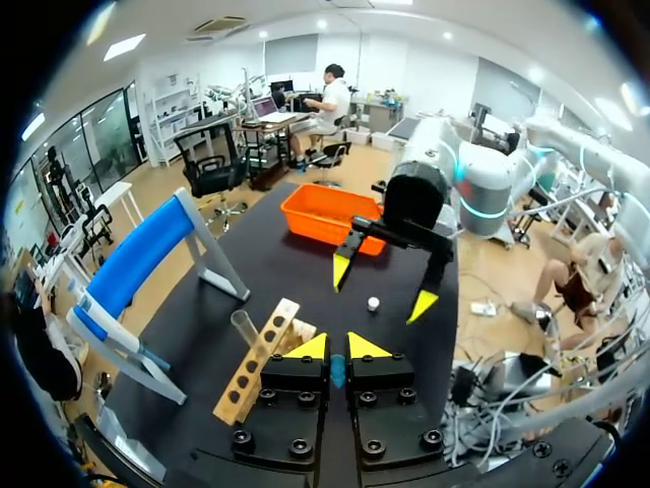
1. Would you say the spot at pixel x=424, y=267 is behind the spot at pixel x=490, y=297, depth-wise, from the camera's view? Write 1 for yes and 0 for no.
0
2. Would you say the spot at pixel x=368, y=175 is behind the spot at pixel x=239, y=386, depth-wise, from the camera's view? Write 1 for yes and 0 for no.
1
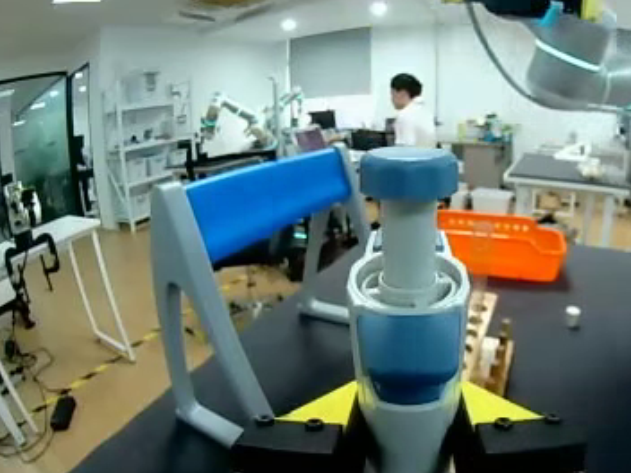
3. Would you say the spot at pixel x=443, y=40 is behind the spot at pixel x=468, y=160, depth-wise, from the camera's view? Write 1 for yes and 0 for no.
1
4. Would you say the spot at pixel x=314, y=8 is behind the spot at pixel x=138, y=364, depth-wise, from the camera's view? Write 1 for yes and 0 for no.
1
